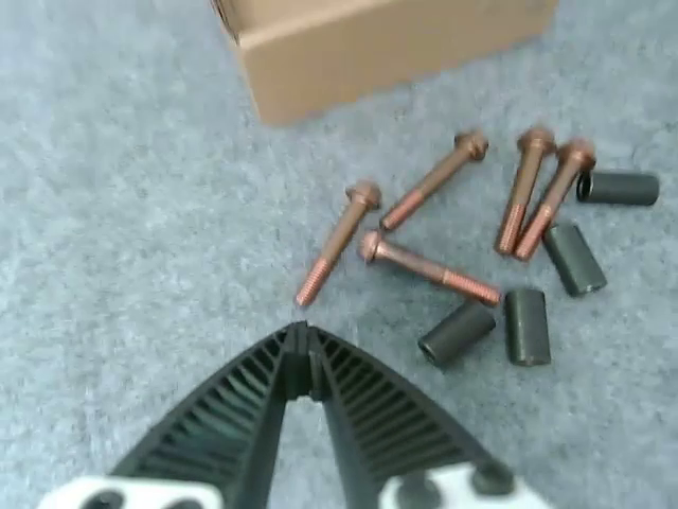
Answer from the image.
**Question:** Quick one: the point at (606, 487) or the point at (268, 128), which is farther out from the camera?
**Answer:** The point at (268, 128)

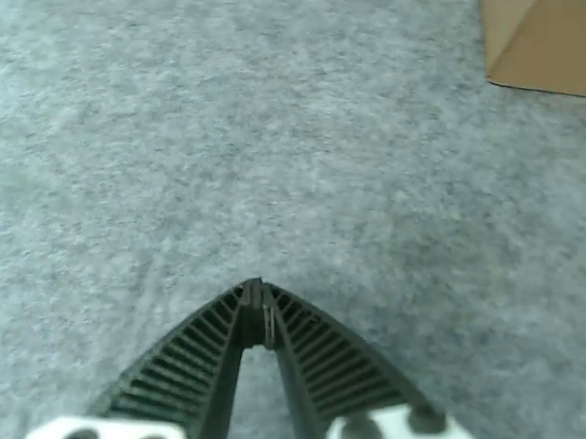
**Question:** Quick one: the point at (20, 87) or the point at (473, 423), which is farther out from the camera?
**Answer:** The point at (20, 87)

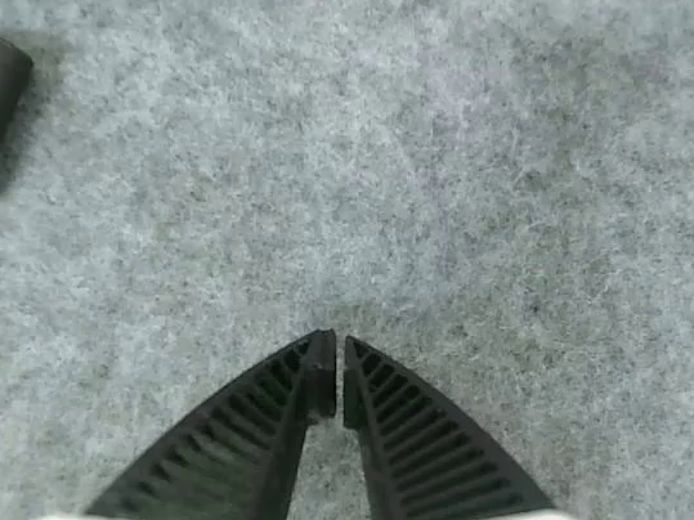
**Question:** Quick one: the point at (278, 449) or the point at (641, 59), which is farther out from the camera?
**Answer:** The point at (641, 59)

